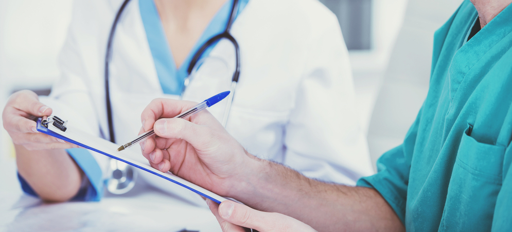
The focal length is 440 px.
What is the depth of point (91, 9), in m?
0.834
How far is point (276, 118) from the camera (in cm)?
73.7
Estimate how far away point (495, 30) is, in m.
0.451
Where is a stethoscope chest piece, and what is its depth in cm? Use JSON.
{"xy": [120, 177], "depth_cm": 72.7}
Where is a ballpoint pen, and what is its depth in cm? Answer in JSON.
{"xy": [181, 116], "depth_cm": 50.6}
